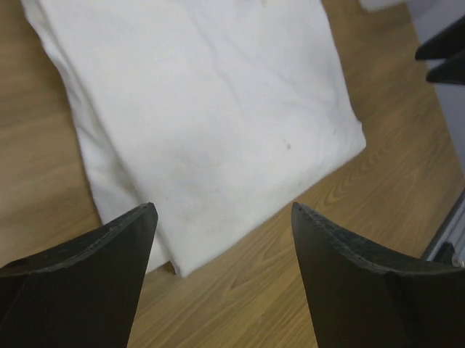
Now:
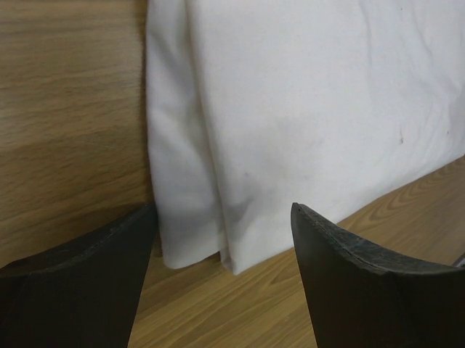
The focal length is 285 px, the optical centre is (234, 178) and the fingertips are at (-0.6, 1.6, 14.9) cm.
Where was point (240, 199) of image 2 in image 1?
[166, 215]
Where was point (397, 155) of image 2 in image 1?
[290, 158]
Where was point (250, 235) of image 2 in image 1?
[185, 243]
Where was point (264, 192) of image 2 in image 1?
[186, 208]
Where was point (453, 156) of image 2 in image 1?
[352, 148]
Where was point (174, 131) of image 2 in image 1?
[106, 181]
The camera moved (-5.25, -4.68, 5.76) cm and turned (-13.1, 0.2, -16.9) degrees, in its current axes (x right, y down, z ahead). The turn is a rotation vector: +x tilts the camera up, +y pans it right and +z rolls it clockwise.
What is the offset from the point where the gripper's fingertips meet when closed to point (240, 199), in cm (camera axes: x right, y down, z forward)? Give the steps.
Same point in image 1: (166, 215)
Lens distortion: small
Corrected for the turn = (166, 215) rotated by (13.1, -0.2, 16.9) degrees = (166, 129)
Disparity in x = 166 − 240 = -74 px
Pixels from centre = 166 − 234 = -68 px
Depth = (focal length × move right − pixels from centre × move ahead) / disparity = (285 × (-5.25) − (-68) × 5.76) / (-74) = (-1496.25 − (-391.68)) / (-74) = -1104.57 / (-74) = 14.9 cm
Right of the camera = (x − centre x) × depth / focal length = (240 − 234) × 14.9 / 285 = 0.3 cm
Down from the camera = (y − centre y) × depth / focal length = (199 − 178) × 14.9 / 285 = 1.1 cm
From the fingertips = (right, down, depth) − fingertips = (0.3, 1.1, 14.9) − (-0.6, 1.6, 14.9) = (0.9, -0.5, 0.0) cm
If I closed now, would that point be between the fingertips? yes
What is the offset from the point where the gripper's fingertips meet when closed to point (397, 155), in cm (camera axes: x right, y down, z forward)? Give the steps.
Same point in image 1: (290, 158)
Lens distortion: small
Corrected for the turn = (290, 158) rotated by (13.1, -0.2, 16.9) degrees = (304, 109)
Disparity in x = 304 − 397 = -93 px
Pixels from centre = 304 − 234 = 70 px
Depth = (focal length × move right − pixels from centre × move ahead) / disparity = (285 × (-5.25) − 70 × 5.76) / (-93) = (-1496.25 − 403.2) / (-93) = -1899.45 / (-93) = 20.4 cm
Right of the camera = (x − centre x) × depth / focal length = (397 − 234) × 20.4 / 285 = 11.7 cm
Down from the camera = (y − centre y) × depth / focal length = (155 − 178) × 20.4 / 285 = -1.6 cm
From the fingertips = (right, down, depth) − fingertips = (11.7, -1.6, 20.4) − (-0.6, 1.6, 14.9) = (12.3, -3.2, 5.5) cm
If I closed now, would that point be between the fingertips? no
